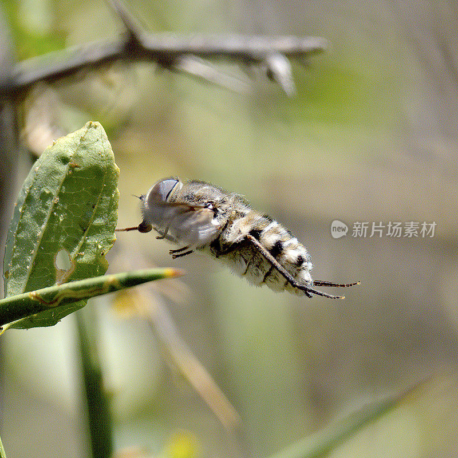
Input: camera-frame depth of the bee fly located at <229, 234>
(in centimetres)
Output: 5.0
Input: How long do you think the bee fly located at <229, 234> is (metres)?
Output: 0.017
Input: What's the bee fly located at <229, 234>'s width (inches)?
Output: 0.2
